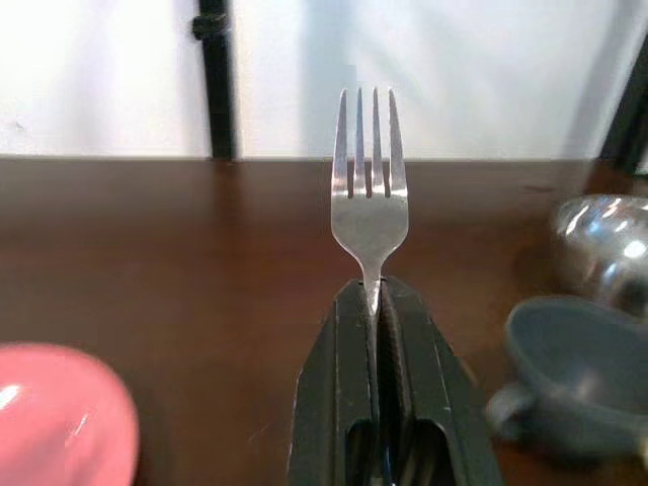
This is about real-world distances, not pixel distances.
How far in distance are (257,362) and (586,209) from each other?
37.7 centimetres

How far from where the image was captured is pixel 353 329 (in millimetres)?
79

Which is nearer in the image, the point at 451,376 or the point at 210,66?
the point at 451,376

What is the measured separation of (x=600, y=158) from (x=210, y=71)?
697mm

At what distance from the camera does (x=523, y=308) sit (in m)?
0.259

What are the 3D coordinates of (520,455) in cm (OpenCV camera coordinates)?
(11.0, 12.2, 22.9)

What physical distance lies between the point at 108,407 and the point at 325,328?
8.15 inches

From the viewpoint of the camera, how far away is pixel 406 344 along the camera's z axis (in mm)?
75

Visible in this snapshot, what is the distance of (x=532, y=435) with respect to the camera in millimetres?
235

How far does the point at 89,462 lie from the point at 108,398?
3.4cm

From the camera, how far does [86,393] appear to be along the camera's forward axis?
0.238 meters

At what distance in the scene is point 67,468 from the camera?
0.210 m

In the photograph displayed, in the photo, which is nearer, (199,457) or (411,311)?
(411,311)

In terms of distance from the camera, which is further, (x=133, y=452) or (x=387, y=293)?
(x=133, y=452)

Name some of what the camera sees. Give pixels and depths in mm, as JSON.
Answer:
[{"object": "silver fork", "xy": [370, 197], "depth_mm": 121}]

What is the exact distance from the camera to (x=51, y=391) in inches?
9.44

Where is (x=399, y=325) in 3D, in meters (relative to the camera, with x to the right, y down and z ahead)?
(0.014, 0.017, 0.080)

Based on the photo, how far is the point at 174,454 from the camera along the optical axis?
0.221 meters
